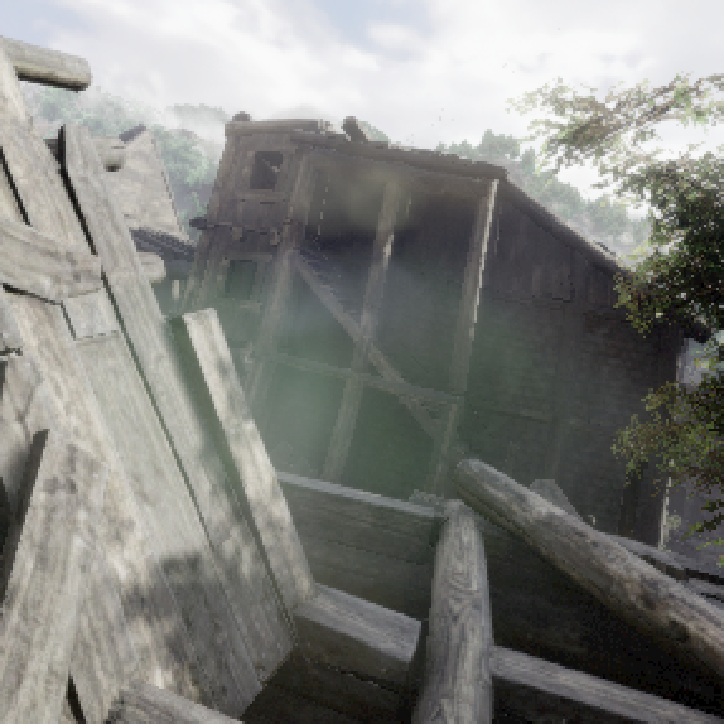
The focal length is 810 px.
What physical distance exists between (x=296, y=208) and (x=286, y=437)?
6.15 meters

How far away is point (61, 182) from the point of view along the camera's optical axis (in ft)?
14.5

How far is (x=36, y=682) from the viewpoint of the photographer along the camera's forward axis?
3114 millimetres

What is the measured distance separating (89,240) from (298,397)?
1745 centimetres

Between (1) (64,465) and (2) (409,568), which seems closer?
(1) (64,465)

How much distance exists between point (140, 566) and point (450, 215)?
18.3 metres

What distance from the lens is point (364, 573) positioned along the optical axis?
7.38 meters

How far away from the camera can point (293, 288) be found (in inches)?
809

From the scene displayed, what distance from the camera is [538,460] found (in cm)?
2090

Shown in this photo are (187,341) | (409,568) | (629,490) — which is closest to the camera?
(187,341)

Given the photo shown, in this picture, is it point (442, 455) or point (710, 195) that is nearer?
point (710, 195)

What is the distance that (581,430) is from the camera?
20.7 metres

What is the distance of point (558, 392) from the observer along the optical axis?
20.7m

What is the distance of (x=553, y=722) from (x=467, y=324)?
14.5m

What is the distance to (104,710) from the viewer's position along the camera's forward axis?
3459 millimetres

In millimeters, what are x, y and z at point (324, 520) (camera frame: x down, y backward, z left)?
(1354, -7476, 343)

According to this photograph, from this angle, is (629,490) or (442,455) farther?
(442,455)

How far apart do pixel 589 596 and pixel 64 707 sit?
5040mm

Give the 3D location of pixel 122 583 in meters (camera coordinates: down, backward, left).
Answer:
(0.96, -3.79, 1.08)

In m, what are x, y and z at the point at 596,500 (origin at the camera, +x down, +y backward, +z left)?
(3.24, -20.71, -5.74)

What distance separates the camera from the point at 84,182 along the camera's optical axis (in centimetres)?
451

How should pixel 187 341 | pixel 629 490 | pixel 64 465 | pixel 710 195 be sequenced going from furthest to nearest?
pixel 629 490
pixel 710 195
pixel 187 341
pixel 64 465

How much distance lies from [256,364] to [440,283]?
5362 mm
